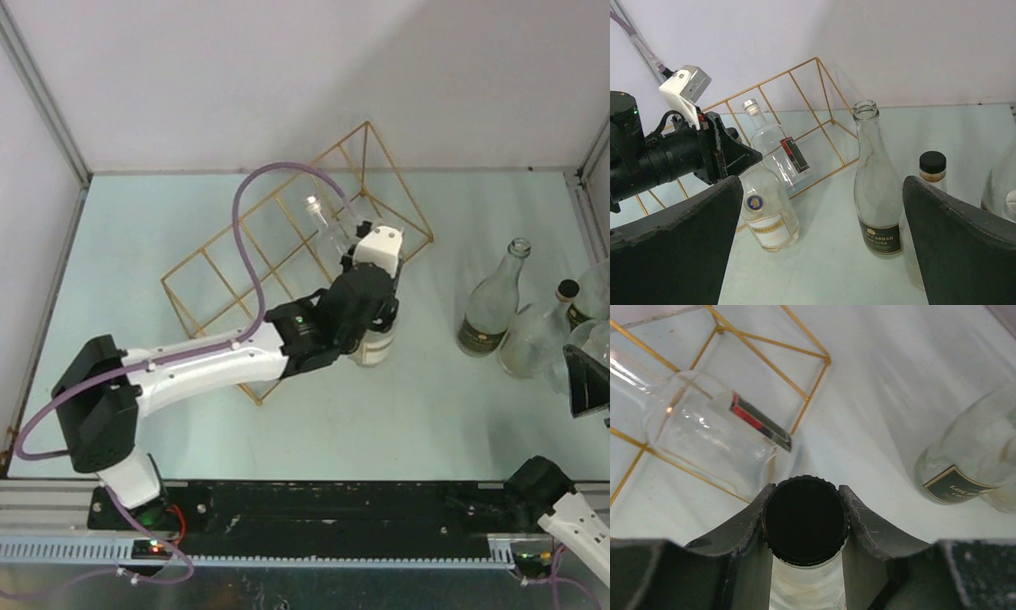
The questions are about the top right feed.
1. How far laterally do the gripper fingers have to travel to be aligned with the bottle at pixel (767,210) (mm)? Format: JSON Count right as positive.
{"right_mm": -91}
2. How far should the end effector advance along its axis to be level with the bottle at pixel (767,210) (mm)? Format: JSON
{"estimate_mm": 144}
